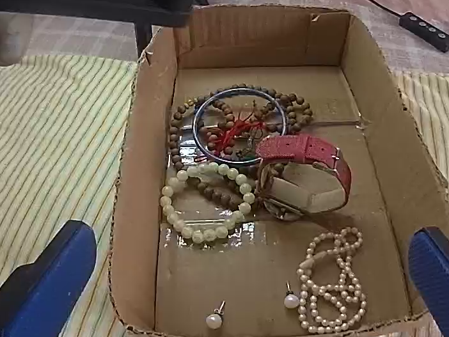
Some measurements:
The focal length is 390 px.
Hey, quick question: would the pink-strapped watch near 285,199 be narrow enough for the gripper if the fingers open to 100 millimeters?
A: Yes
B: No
A
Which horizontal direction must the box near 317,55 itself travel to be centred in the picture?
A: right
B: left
B
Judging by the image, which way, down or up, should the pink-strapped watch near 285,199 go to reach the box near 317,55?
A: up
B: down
A
